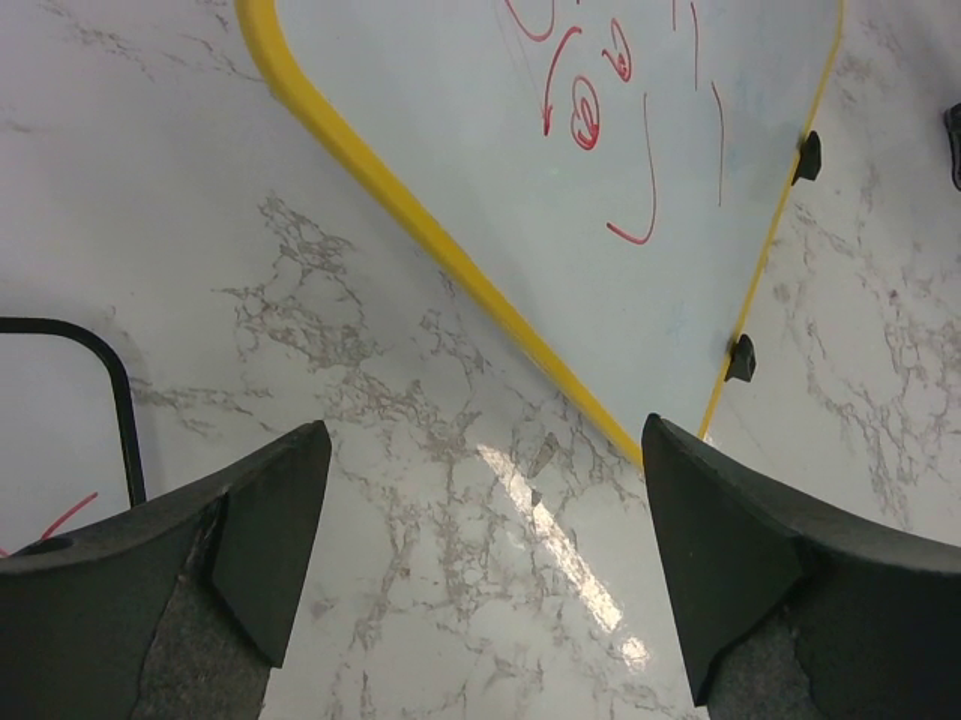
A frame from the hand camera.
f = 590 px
the whiteboard at pixel (x=586, y=156) L-R distance from jaws ... Right 3.4 cm.
forward gap from the gripper tips along the gripper's axis to the whiteboard at pixel (x=586, y=156) ... 9.6 cm.
